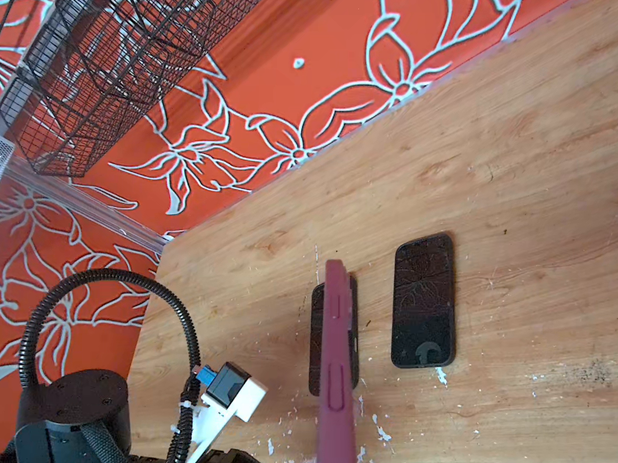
Q1. Sliding the black phone straight sideways out of the frame, which way is the shorter trip, left or right?
A1. right

Q2. With pixel x increasing to the right, is the black phone's x-coordinate minus the image centre's x negative or positive?
A2. positive

